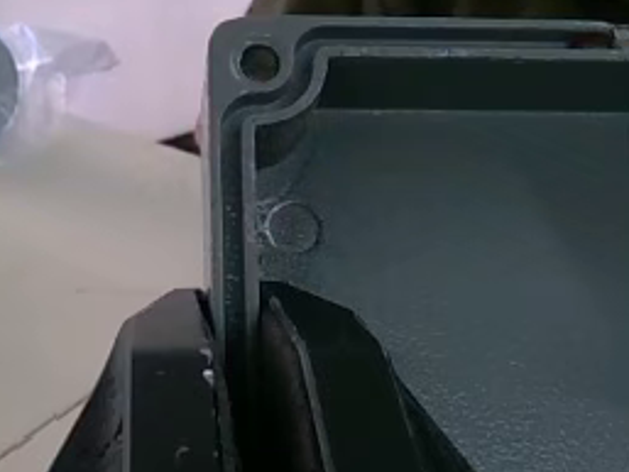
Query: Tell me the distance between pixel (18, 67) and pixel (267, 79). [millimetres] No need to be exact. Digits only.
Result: 523
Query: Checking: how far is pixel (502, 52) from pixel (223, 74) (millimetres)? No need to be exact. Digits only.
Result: 30
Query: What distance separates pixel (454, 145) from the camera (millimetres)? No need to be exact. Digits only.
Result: 116
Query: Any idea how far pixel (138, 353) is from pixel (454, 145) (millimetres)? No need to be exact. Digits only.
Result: 53
